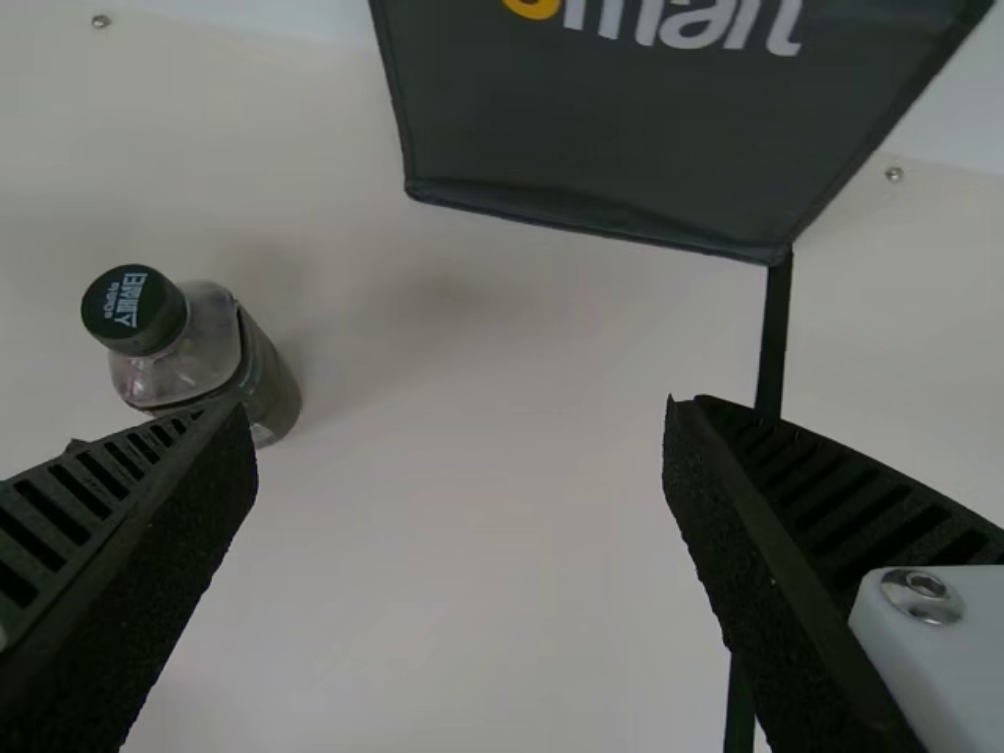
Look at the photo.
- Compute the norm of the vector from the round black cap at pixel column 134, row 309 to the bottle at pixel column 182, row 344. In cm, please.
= 2.8
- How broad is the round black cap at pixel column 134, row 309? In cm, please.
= 4.1
